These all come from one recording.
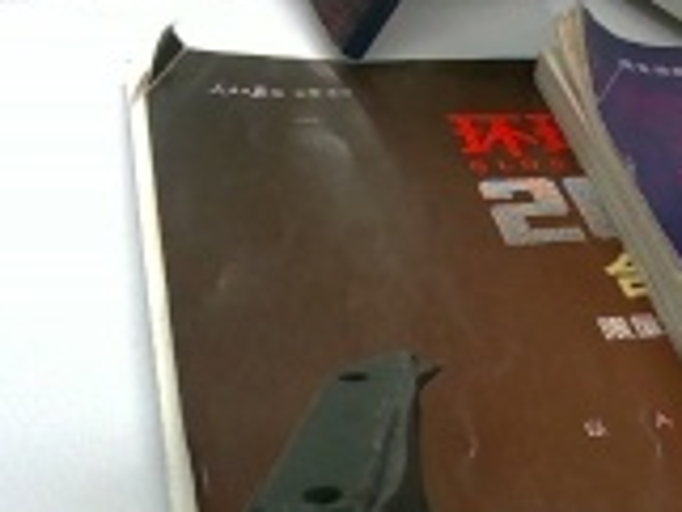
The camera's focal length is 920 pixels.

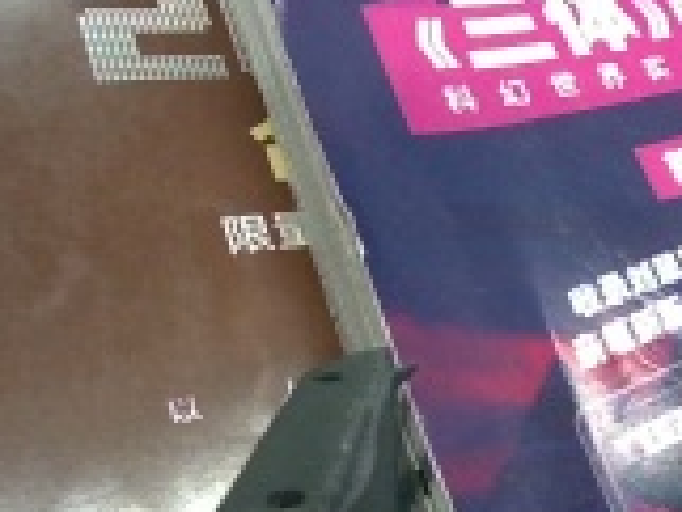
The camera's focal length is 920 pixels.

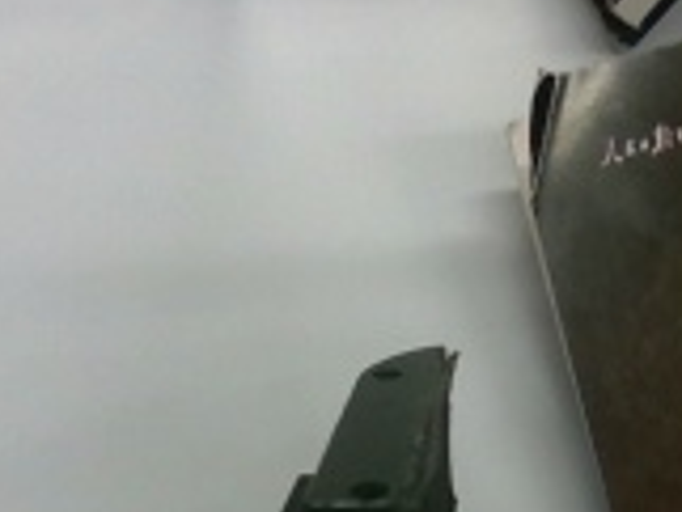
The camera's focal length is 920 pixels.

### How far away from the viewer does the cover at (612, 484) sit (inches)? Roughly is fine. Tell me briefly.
Looks like 5 inches.

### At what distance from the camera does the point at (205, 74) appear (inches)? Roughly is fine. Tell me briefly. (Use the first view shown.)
Roughly 9 inches from the viewpoint.

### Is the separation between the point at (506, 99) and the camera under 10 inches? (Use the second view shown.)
Yep

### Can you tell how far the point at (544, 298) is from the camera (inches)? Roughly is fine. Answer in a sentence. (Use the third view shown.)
I'd estimate 7 inches.

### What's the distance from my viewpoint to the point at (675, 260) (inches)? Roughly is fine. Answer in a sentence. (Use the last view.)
That's 6 inches.

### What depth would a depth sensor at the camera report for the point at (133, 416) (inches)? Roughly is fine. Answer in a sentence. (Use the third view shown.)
It's 6 inches away.

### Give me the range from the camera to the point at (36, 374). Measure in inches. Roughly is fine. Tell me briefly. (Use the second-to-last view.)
4 inches from the camera.

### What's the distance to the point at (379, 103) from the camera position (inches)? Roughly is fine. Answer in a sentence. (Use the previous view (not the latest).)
It's 5 inches away.

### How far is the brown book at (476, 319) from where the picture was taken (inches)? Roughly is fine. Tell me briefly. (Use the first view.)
Estimated at 7 inches.

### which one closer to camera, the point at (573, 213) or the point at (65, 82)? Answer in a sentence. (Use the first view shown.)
Pretty sure it's the point at (573, 213).

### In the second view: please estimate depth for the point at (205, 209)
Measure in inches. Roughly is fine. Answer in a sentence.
I'd estimate 5 inches.

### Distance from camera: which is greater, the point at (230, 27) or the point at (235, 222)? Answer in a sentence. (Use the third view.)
The point at (230, 27) is deeper.

